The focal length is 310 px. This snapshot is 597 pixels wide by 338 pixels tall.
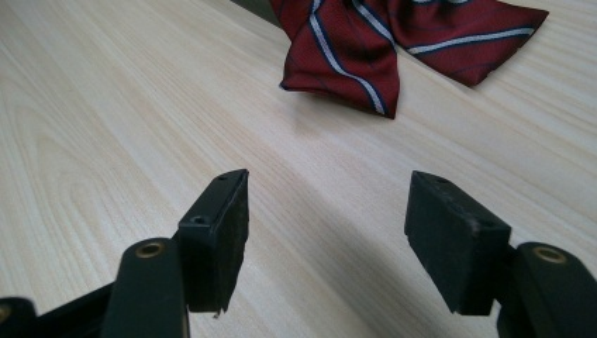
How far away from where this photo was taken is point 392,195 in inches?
5.62

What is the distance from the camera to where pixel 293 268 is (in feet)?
0.449

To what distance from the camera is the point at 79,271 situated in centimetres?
15.3

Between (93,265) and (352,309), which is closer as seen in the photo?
(352,309)

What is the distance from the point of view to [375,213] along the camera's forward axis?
14.0 centimetres

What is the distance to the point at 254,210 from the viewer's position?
15.2 cm

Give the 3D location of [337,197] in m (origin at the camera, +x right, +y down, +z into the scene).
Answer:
(0.019, 0.014, 0.147)

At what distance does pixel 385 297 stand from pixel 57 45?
290 millimetres

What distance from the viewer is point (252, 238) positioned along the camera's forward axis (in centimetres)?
14.6

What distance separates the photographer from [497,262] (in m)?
0.067

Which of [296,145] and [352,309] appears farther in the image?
[296,145]

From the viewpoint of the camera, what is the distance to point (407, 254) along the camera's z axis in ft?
0.428

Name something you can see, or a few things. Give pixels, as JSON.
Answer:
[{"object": "striped tie", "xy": [393, 42]}]

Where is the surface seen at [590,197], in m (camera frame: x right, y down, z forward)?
(0.122, 0.012, 0.127)

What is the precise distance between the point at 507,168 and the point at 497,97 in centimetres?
3.9

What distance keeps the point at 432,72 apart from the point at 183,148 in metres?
0.145

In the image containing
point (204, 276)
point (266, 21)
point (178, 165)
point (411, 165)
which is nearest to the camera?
point (204, 276)

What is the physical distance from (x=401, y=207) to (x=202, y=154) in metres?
0.109
